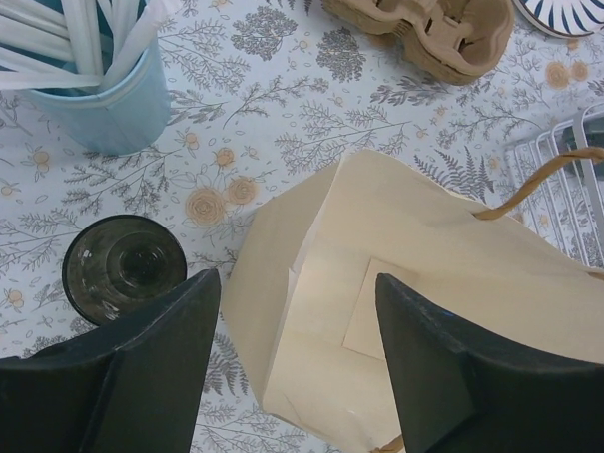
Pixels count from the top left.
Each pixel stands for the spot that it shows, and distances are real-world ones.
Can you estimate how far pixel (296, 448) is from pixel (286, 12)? about 47.8cm
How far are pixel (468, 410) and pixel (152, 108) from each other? about 31.8cm
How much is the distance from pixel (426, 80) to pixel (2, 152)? about 45.8cm
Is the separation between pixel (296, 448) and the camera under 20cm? nope
